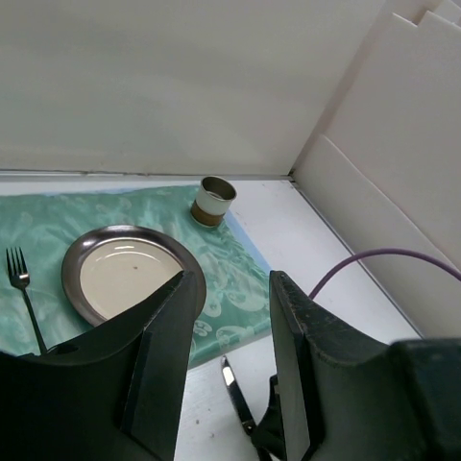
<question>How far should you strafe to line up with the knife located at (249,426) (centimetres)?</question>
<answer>1.2 centimeters right, roughly.</answer>
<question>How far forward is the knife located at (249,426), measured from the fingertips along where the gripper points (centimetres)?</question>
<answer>3.9 centimeters.</answer>
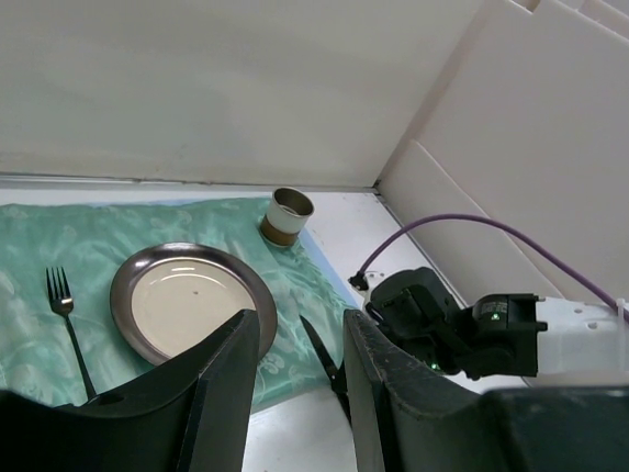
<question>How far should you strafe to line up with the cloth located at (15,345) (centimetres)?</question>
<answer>31.1 centimeters left, roughly.</answer>
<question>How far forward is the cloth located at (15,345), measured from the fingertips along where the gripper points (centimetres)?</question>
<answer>14.1 centimeters.</answer>
